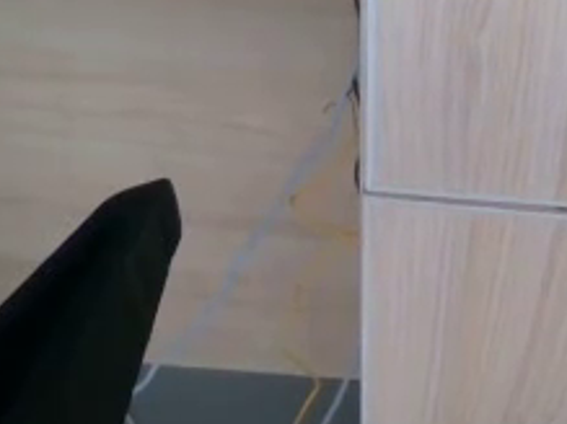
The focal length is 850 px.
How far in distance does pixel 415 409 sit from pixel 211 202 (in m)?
0.633

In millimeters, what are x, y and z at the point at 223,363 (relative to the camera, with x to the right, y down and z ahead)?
(-84, 228, 1311)

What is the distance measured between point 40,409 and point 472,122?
0.288 m

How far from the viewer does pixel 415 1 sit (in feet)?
1.062

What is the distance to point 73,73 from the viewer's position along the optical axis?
1005mm

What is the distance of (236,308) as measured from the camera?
1.227 meters

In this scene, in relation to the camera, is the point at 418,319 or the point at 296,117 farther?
the point at 296,117

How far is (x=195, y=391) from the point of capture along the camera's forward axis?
1280mm

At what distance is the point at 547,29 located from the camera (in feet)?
1.046

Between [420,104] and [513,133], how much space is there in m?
0.042

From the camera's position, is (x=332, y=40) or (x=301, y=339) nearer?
(x=332, y=40)

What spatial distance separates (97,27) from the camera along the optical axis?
95.6cm

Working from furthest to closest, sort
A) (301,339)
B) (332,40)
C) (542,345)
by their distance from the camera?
(301,339) → (332,40) → (542,345)

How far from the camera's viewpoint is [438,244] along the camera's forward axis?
1.321 feet

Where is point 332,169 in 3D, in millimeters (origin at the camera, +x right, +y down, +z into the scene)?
(61, -51, 1024)

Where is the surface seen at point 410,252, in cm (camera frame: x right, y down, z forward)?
(6.2, 2.0, 41.0)

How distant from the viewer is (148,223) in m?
0.122

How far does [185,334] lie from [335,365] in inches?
8.75

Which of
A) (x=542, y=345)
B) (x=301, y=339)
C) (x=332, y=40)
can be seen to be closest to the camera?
(x=542, y=345)

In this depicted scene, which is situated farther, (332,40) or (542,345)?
(332,40)

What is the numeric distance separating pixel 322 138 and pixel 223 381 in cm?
46.1

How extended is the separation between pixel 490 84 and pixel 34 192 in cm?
89.2

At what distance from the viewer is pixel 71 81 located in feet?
3.326
